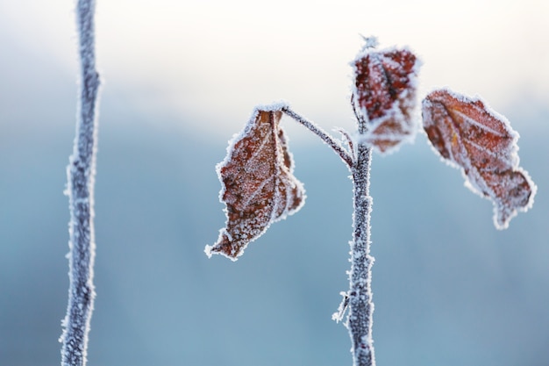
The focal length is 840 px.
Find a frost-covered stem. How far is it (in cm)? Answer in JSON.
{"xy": [321, 135], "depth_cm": 24.4}
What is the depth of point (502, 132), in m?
0.244
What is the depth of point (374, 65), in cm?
22.4
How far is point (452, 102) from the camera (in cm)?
24.5
